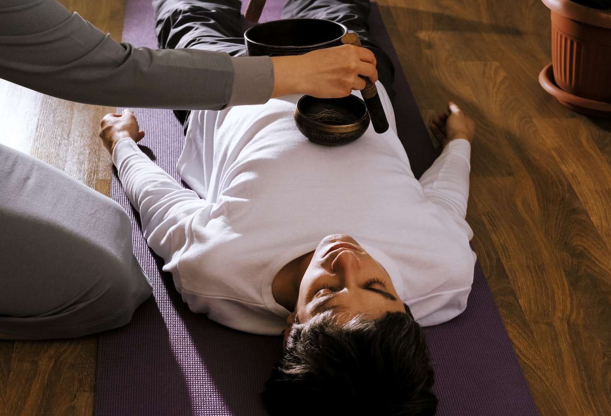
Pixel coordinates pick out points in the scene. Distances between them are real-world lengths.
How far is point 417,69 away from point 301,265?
1.24 m

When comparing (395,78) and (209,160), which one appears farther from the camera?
(395,78)

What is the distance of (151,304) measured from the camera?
153 cm

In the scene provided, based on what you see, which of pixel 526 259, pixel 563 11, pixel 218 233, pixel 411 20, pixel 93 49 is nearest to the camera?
pixel 93 49

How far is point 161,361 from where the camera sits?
1399 mm

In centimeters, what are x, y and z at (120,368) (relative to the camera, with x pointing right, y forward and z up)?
(-34, 138, -29)

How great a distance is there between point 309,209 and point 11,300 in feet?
1.83

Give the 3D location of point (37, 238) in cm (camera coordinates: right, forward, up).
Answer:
(-48, 133, -5)

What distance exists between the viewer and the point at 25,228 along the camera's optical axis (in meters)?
1.33

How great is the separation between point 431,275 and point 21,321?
2.49 feet

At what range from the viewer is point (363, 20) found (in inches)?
85.1

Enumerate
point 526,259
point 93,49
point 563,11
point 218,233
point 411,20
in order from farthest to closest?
point 411,20
point 563,11
point 526,259
point 218,233
point 93,49

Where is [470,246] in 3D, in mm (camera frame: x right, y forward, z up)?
(364, 1663, -85)

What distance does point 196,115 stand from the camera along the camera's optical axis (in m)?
1.84

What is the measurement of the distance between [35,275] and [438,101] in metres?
1.34

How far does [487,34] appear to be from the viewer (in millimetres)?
2619

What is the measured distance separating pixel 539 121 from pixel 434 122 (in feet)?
1.18

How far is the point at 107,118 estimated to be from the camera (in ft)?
6.36

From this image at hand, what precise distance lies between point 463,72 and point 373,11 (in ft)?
1.61

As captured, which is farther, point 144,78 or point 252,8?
point 252,8

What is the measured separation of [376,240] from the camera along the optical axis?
4.48 feet

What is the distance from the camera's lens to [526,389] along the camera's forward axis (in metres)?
1.37

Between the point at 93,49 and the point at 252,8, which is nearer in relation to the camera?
the point at 93,49
